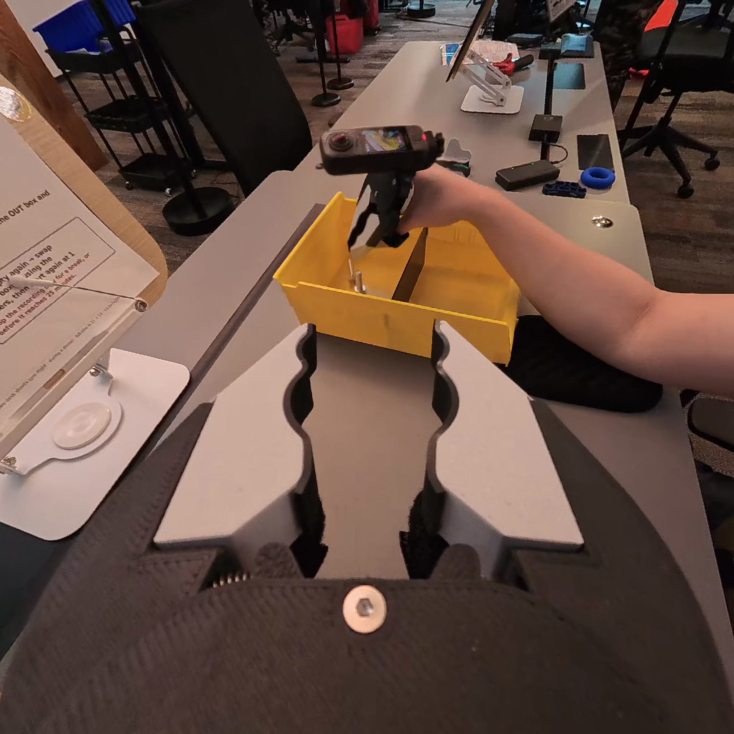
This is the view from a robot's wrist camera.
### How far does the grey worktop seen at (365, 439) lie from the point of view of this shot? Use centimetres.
41.9 cm

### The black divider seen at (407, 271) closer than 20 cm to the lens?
no

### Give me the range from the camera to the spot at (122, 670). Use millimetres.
47 mm

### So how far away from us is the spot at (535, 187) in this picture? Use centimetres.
77.6 cm

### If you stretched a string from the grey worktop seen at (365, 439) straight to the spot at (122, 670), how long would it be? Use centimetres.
37.6 cm

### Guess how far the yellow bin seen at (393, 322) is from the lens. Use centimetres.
43.4 cm

